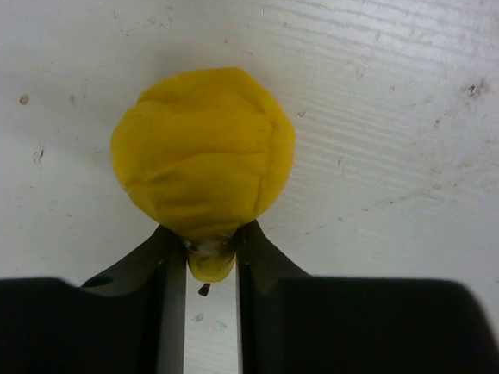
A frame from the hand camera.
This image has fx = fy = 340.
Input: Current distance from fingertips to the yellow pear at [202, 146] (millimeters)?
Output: around 48 millimeters
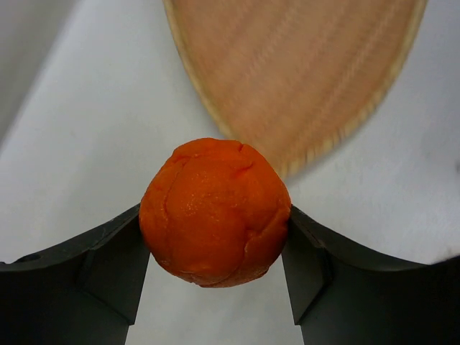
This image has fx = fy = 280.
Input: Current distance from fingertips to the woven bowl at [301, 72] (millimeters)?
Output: around 177 millimeters
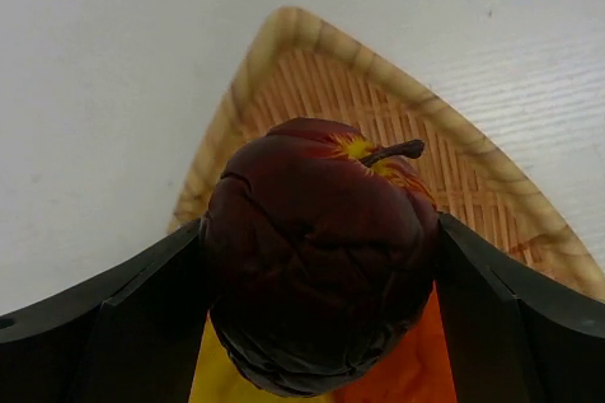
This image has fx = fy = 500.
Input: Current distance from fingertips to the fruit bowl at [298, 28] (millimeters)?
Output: around 74 millimeters
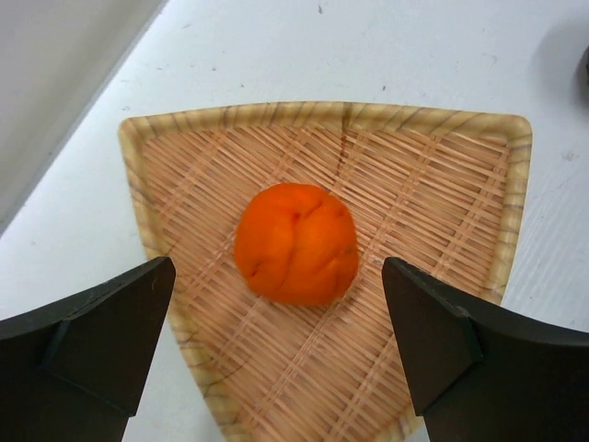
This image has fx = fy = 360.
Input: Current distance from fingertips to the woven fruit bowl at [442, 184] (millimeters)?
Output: around 118 millimeters
